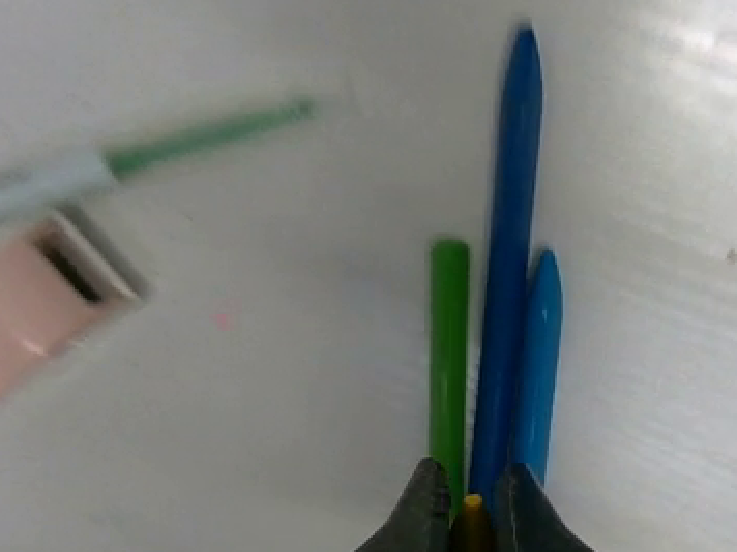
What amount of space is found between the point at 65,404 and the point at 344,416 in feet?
0.230

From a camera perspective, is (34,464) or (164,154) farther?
(34,464)

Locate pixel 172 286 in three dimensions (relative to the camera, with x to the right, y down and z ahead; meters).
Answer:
(-0.044, 0.003, 0.193)

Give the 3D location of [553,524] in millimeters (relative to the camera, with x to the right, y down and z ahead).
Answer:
(25, 33, 104)

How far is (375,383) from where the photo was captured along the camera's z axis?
18.9 cm

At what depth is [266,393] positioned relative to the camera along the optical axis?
196mm

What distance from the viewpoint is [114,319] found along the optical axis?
19.8cm

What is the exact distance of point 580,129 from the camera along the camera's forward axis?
163 mm

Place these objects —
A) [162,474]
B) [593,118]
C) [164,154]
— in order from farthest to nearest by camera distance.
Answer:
[162,474], [164,154], [593,118]

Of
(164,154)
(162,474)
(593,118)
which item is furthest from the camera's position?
(162,474)

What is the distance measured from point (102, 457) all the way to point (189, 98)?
3.70 inches

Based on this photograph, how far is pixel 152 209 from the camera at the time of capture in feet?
0.617

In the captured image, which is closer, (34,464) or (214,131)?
(214,131)

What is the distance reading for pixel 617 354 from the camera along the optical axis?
0.573 ft

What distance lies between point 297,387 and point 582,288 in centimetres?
7.1

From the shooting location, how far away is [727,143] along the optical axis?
0.515 feet

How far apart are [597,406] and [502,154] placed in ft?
0.200

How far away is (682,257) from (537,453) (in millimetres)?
54

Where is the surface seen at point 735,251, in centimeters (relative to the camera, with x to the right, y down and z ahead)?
(7.6, -0.6, 16.2)

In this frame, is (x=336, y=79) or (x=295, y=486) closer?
(x=336, y=79)

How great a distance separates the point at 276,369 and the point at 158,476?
0.151 ft

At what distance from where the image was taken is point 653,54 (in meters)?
0.155

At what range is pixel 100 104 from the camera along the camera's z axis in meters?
0.183
